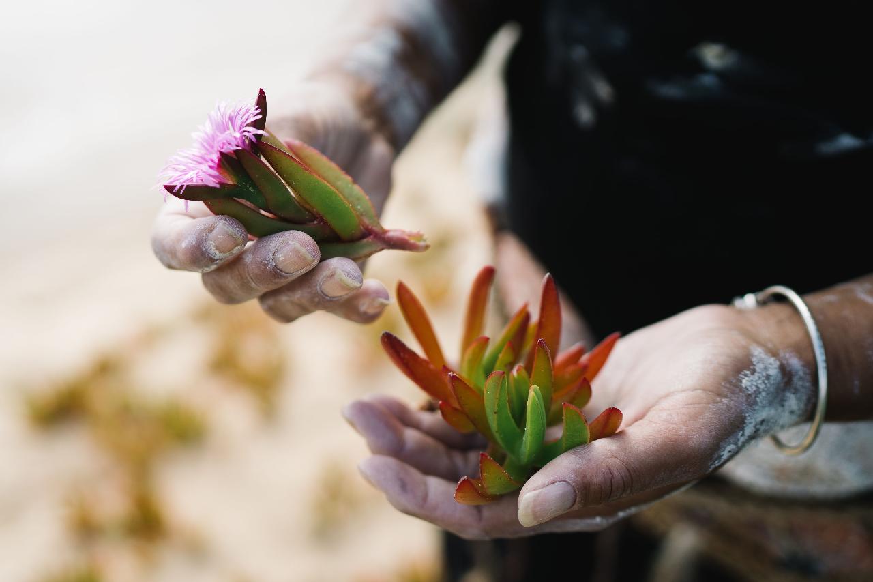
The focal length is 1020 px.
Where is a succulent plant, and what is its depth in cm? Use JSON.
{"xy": [279, 186], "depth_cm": 37.0}
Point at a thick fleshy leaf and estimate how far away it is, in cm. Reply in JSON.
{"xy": [264, 221], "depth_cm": 37.4}
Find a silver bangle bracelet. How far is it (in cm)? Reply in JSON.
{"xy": [817, 351], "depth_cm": 39.3}
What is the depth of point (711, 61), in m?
0.455
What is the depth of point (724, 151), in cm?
46.3
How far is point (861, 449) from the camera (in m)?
0.470
